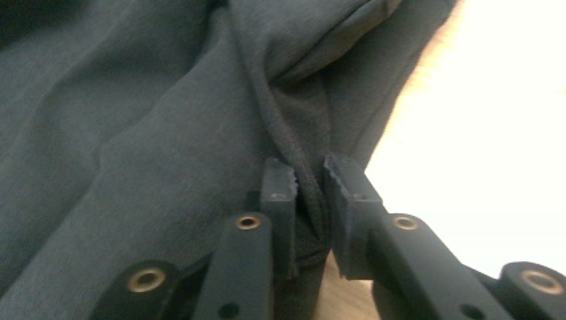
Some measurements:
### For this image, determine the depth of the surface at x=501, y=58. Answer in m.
~0.130 m

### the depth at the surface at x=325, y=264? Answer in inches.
~3.5 in

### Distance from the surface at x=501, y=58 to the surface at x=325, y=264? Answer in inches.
~4.9 in

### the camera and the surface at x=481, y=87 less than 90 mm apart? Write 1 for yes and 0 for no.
0

